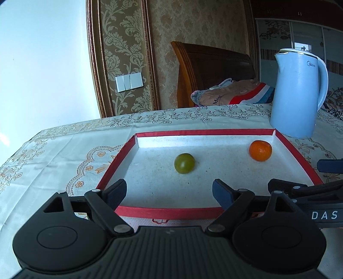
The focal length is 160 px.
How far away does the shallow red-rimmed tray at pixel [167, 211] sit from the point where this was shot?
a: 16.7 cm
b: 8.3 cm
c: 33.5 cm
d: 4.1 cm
a
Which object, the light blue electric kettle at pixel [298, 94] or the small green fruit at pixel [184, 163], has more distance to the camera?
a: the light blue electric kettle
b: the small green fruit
a
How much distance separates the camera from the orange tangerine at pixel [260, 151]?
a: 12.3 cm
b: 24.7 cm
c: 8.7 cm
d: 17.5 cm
b
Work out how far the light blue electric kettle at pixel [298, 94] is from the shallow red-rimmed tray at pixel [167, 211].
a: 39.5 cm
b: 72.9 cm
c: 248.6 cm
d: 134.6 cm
a
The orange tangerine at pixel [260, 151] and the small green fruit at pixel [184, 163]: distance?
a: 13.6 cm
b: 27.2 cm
a
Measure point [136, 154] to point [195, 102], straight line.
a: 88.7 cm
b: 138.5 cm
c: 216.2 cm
a
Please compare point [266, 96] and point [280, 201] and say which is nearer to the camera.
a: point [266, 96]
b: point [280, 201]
b
